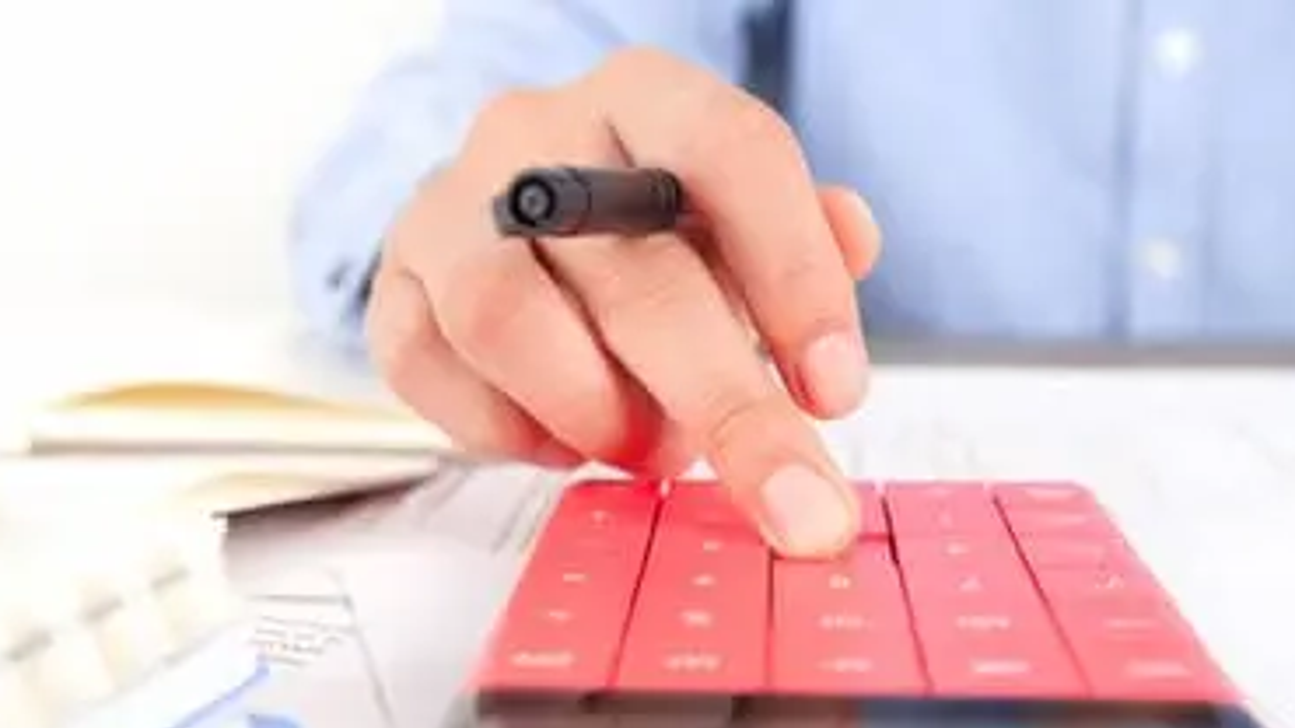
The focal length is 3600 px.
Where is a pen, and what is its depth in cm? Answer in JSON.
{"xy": [589, 204], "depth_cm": 55.6}
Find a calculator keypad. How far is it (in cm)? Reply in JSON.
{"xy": [848, 607], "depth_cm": 48.5}
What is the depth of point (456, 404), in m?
0.64
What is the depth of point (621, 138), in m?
0.65
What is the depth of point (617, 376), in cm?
59.6
